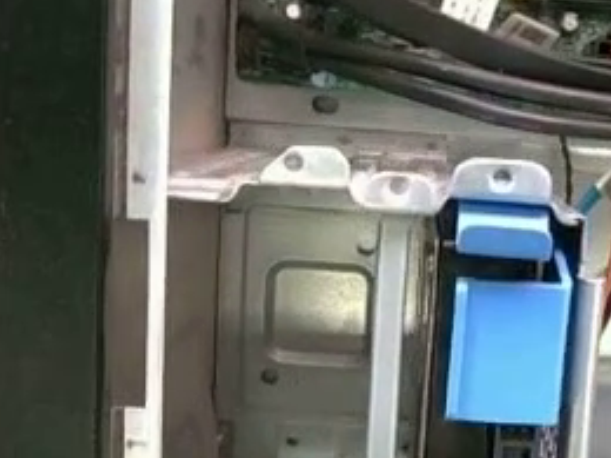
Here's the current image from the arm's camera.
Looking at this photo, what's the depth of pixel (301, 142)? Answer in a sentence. Relative to the camera, pixel (301, 142) sits at a depth of 31.5 centimetres.
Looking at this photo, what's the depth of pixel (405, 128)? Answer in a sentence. Relative to the camera, pixel (405, 128) sits at a depth of 30.9 centimetres.
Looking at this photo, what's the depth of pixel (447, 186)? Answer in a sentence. Relative to the camera, pixel (447, 186) sits at a depth of 16.3 centimetres.
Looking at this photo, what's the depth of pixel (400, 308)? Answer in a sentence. Relative to the camera, pixel (400, 308) sits at a depth of 17.0 centimetres.
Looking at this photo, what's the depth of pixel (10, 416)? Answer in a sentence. Relative to the camera, pixel (10, 416) sits at a depth of 15.9 centimetres.
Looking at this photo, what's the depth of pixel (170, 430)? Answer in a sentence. Relative to the camera, pixel (170, 430) sits at a depth of 25.3 centimetres.
